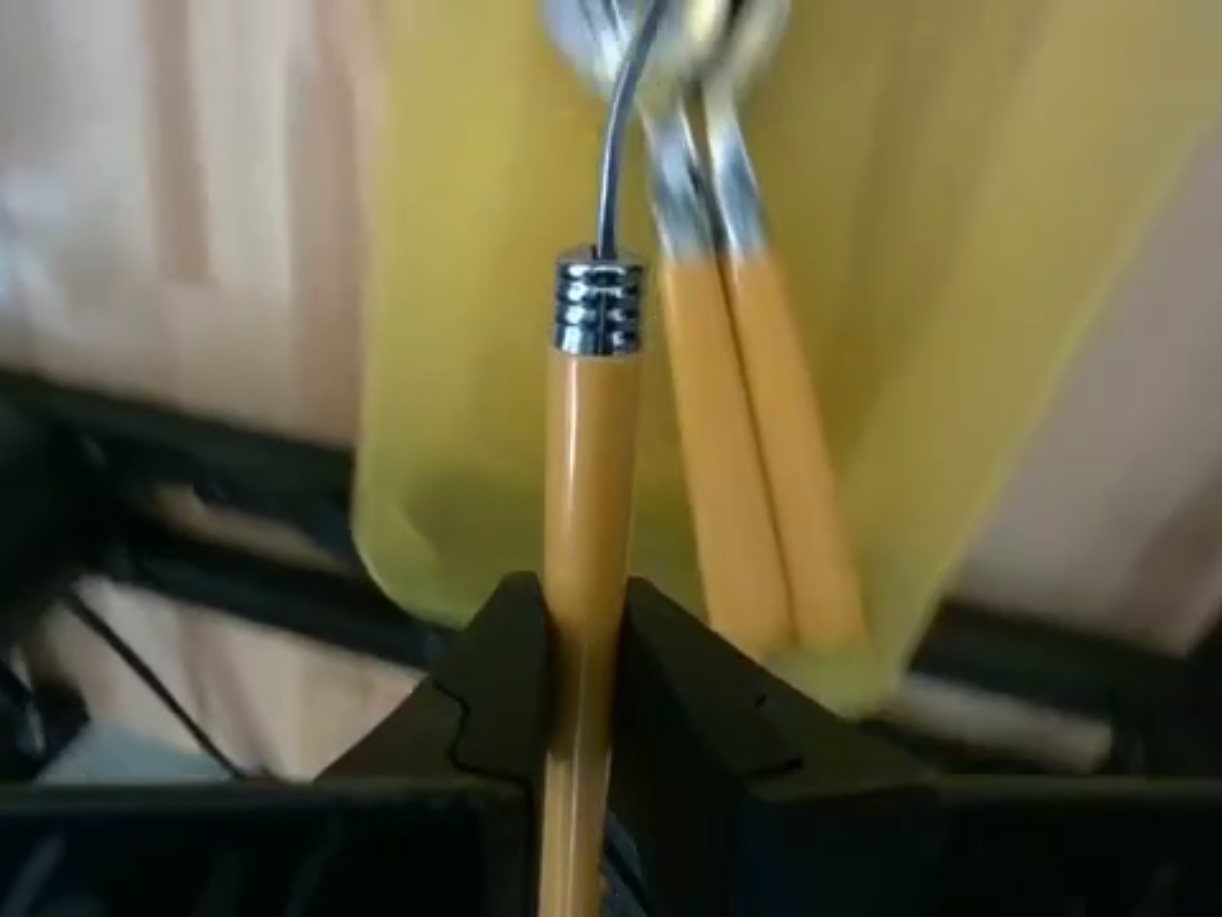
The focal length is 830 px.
(1) For a 3 cm opening, is the orange handle at x=826, y=587 narrow enough? Yes or no?
Solution: Yes.
(2) How long would the orange handle at x=826, y=587 be if I held it up to a ruler? In cm, please. No need to be exact. Just the number.
Solution: 9
(3) Length of the straight line joining the orange handle at x=826, y=587 and the yellow tray at x=978, y=128? In cm, please. No need to be exact. Just the number.
Solution: 11
(4) Could you estimate how far the yellow tray is from the camera? In cm, please. No need to be exact. Just the number.
Solution: 18
(5) The orange handle at x=826, y=587 is how far from the camera? In cm, please. No need to be exact. Just the number.
Solution: 19
